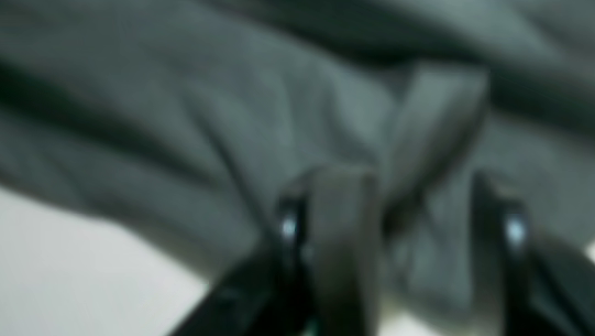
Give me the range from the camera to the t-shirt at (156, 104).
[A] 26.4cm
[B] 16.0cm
A
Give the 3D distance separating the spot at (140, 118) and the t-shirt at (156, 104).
0.9cm
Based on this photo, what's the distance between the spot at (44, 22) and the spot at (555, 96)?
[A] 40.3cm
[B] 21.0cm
B
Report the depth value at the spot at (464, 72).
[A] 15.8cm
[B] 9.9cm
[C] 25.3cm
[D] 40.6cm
C
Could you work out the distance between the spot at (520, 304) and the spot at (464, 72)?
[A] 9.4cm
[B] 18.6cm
B
